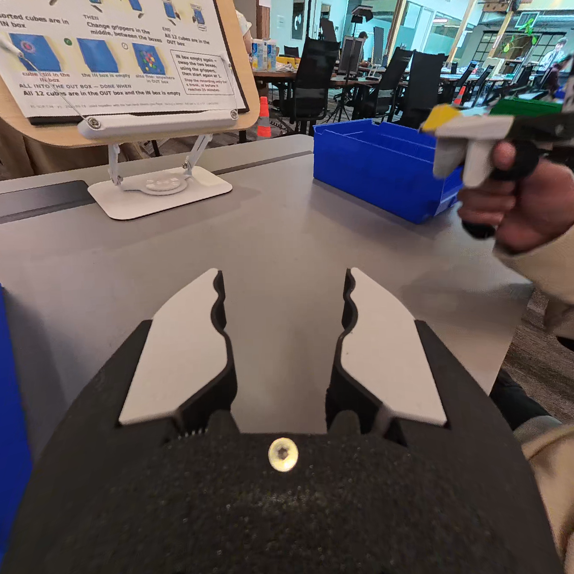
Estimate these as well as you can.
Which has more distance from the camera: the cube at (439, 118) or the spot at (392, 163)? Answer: spot at (392, 163)
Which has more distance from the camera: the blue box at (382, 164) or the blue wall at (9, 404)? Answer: blue box
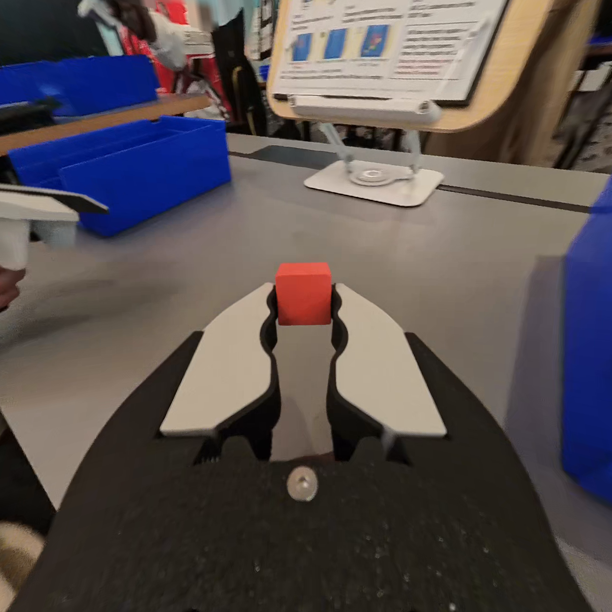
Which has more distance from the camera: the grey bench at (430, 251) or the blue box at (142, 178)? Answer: blue box
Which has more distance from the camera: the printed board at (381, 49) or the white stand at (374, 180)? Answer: white stand
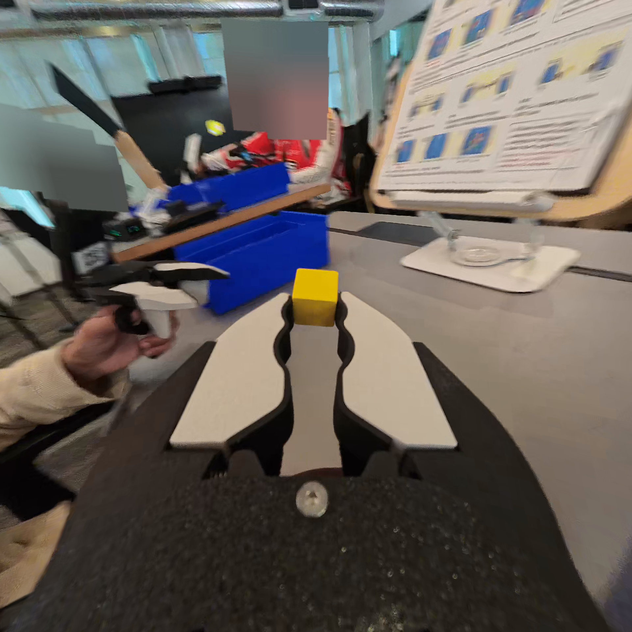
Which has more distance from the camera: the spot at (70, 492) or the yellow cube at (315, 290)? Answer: spot at (70, 492)
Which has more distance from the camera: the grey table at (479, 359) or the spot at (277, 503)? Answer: grey table at (479, 359)
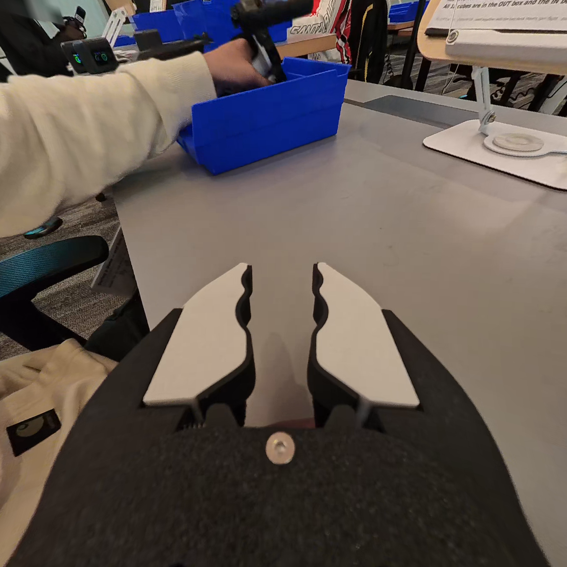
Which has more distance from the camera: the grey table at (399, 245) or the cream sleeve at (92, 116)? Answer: cream sleeve
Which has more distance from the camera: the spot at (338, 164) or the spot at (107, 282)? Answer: spot at (107, 282)
